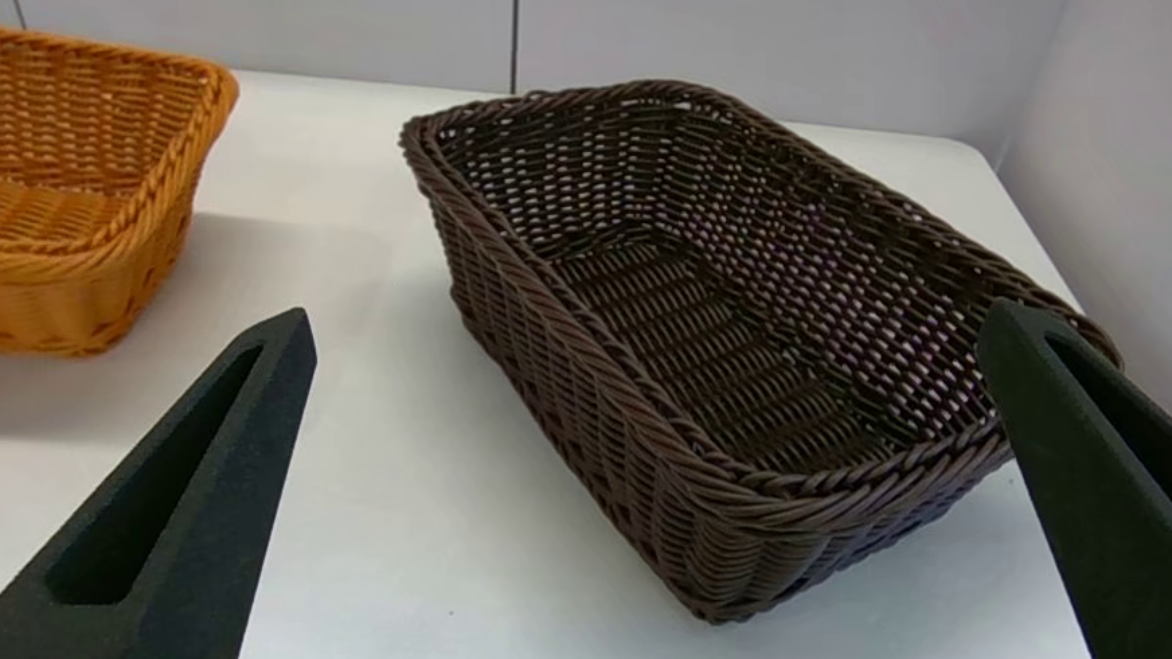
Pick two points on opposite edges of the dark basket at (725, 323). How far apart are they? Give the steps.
Physical size ≈ 19.4 cm
Edges: (540, 428), (856, 171)
Size in the image = √((856 - 540)² + (428 - 171)²) = 407 px
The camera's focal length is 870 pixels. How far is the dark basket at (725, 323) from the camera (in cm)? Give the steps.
Depth = focal length · physical size / size in the image = 870 · 19.4 / 407 = 41.5 cm
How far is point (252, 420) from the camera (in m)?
0.099
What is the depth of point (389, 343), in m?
0.437
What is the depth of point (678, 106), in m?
0.474
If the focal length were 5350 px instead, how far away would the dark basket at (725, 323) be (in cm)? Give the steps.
Depth = focal length · physical size / size in the image = 5350 · 19.4 / 407 = 255.0 cm
